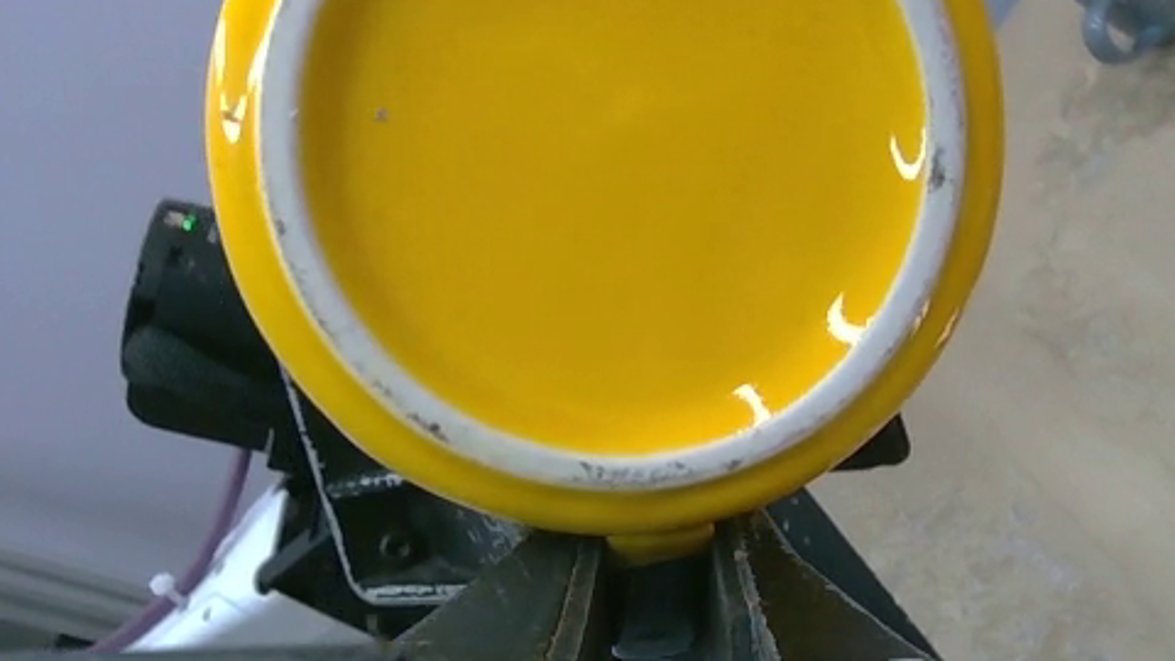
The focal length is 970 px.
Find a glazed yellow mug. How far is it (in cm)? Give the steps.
Pixel: (605, 104)
Opposite edges: (209, 153), (999, 153)
Size in the image = 999 - 209 = 790 px
Physical size: about 7.7 cm
Depth = focal length * physical size / size in the image = 970 * 7.7 / 790 = 9.5 cm
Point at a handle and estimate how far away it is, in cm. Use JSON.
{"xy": [1095, 23], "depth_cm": 48.5}
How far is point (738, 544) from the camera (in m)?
0.11
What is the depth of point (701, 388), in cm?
9.6
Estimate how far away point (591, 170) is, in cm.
9.0
